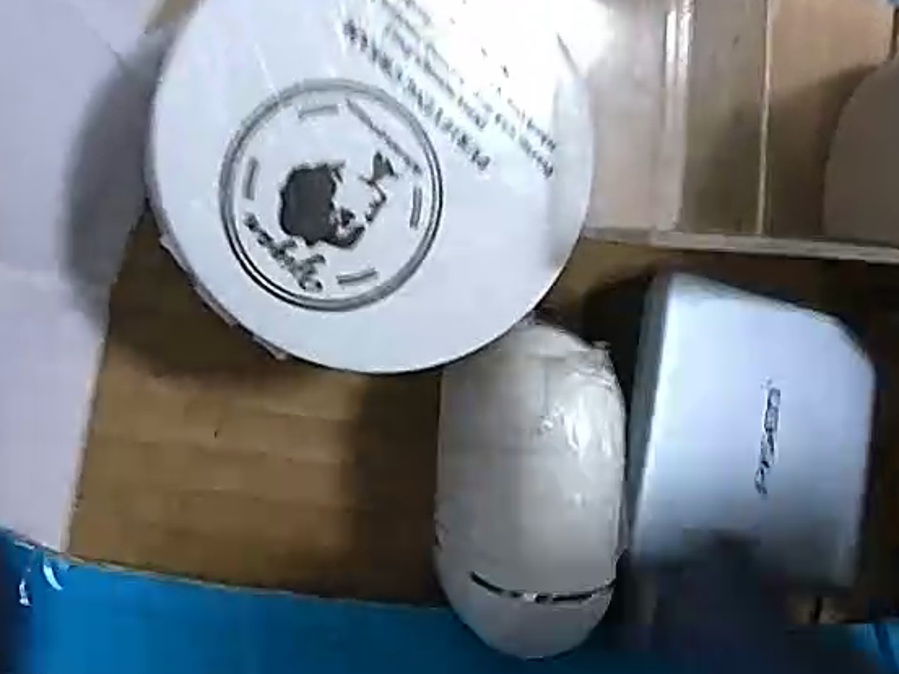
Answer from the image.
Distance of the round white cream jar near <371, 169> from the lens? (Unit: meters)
about 0.144 m
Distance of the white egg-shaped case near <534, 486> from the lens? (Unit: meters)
about 0.152 m
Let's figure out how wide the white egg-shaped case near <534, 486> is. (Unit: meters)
about 0.031 m
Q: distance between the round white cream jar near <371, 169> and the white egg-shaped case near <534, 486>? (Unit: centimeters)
about 5.5 cm
